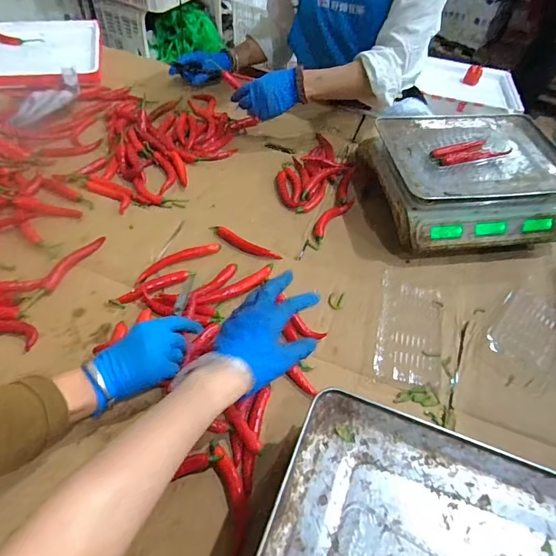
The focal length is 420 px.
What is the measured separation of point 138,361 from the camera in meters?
0.48

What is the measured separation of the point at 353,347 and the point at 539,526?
0.945 feet

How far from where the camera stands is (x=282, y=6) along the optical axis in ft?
3.38

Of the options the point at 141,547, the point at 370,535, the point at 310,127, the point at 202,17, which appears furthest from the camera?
the point at 202,17

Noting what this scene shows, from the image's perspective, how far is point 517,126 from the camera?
80.9 cm

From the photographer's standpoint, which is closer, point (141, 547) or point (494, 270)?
point (141, 547)

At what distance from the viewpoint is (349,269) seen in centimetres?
67.8

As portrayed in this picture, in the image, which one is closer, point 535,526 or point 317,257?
point 535,526

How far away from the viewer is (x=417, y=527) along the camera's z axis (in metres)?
0.39

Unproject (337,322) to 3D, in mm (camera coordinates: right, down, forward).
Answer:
(89, 65, 621)

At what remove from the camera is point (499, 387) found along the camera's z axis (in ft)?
1.91

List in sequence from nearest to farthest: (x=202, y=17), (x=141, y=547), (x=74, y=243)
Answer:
1. (x=141, y=547)
2. (x=74, y=243)
3. (x=202, y=17)

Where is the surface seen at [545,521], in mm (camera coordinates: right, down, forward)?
(260, 236, 397)

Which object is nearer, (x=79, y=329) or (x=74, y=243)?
(x=79, y=329)

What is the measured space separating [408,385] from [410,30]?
0.68 m

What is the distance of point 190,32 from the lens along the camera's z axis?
1952 millimetres

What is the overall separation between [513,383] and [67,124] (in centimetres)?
98.2

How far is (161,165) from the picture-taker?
32.54 inches

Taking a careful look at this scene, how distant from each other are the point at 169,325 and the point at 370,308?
0.957 feet

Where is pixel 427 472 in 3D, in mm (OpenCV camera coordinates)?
(151, 195, 417)

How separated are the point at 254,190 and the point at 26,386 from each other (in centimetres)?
52.3

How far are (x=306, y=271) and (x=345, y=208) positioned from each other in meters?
0.18

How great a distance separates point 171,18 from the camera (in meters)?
1.91
